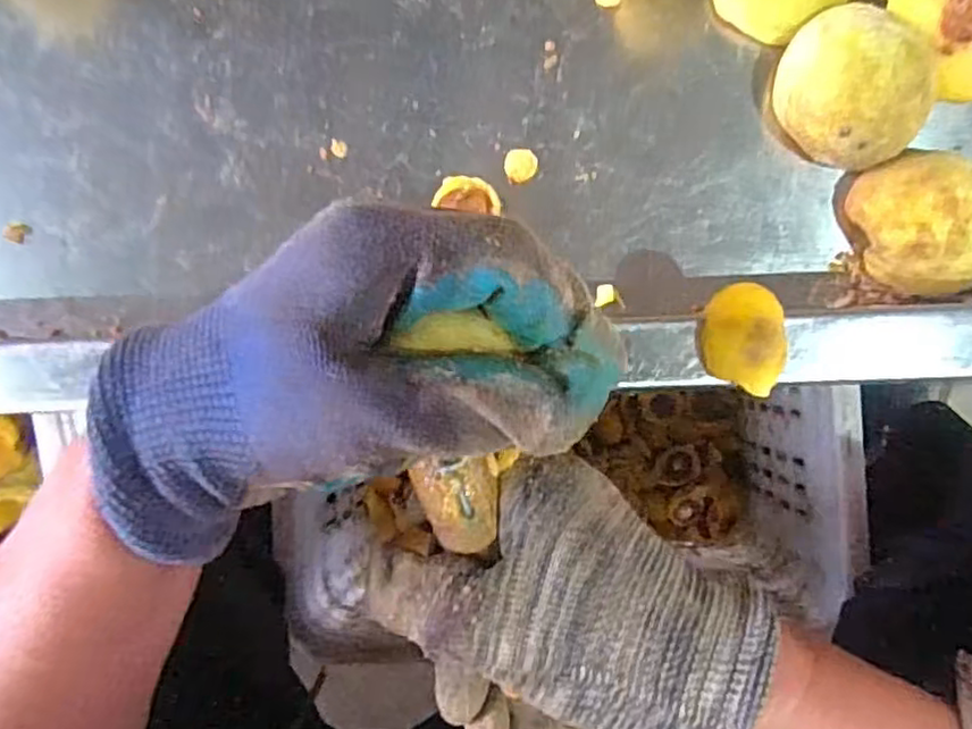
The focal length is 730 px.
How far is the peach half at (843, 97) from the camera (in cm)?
30.1
